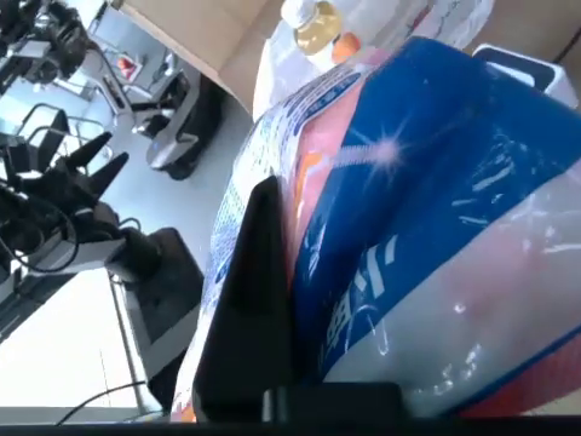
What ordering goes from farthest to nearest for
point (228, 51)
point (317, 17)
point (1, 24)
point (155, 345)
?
1. point (1, 24)
2. point (228, 51)
3. point (155, 345)
4. point (317, 17)

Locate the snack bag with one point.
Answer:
(441,207)

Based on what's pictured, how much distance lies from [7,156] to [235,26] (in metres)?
0.57

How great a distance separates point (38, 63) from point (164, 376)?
4.879 feet

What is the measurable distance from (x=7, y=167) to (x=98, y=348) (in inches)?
76.97

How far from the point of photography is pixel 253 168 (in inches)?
4.83

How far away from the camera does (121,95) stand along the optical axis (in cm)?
187.9

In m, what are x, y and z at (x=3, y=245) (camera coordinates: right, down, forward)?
(-0.391, 0.037, 0.507)

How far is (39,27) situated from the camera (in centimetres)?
143.3

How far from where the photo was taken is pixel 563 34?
1.477 ft

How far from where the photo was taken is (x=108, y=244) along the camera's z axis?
579mm

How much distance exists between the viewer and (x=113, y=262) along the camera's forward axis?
60.5 centimetres

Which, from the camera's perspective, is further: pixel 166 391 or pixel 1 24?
pixel 1 24

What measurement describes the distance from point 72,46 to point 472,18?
157.9cm

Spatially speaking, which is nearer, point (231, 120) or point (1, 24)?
point (1, 24)

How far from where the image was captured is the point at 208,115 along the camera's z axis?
6.841ft

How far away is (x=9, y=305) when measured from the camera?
55.3 centimetres

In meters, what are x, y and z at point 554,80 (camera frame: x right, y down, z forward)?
(0.234, -0.122, 0.368)
